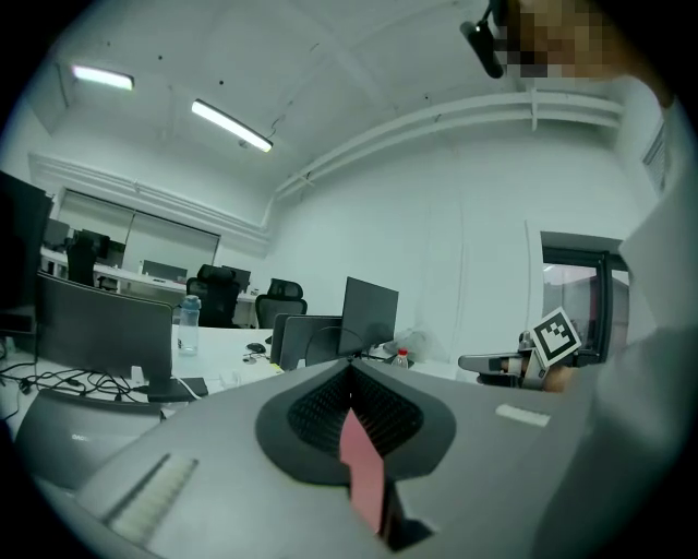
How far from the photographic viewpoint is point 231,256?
292.0 cm

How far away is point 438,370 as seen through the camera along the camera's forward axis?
0.88m

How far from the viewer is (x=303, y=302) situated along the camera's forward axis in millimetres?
1565

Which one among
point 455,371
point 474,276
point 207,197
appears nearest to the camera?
point 455,371

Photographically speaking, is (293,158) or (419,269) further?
(293,158)

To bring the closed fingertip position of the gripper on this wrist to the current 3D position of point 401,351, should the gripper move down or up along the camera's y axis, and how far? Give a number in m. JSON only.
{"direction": "down", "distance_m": 0.200}

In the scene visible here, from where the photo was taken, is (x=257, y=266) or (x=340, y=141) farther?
(x=257, y=266)

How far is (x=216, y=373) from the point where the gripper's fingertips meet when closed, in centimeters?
68.0

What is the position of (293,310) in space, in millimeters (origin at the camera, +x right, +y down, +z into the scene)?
(-502, 296, 1465)

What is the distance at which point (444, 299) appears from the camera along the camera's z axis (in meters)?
1.17

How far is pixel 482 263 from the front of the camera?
1.03m

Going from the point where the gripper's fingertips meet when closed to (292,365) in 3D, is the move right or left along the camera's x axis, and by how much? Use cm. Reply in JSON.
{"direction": "left", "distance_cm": 24.8}

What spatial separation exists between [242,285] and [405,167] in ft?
10.97

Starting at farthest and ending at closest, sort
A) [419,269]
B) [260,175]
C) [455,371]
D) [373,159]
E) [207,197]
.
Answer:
[260,175]
[207,197]
[373,159]
[419,269]
[455,371]

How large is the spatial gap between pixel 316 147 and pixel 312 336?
2.95m

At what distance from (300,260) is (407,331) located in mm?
1952

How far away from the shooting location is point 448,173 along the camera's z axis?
129.5cm

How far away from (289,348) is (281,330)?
8.4 cm

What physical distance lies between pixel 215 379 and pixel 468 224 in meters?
1.81

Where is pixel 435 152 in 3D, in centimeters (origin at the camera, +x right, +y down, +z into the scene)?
(95.8, -138.5, 141.0)

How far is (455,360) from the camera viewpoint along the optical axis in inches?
39.78

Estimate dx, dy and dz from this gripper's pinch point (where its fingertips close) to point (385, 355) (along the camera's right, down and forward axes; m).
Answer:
(0.253, 0.482, 0.959)

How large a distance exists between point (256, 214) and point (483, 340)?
399.9 centimetres

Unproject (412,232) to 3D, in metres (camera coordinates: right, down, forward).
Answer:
(0.606, -0.438, 1.450)

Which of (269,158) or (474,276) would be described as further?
(269,158)

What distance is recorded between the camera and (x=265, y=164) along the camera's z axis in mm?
2640

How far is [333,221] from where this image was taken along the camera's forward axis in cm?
222.4
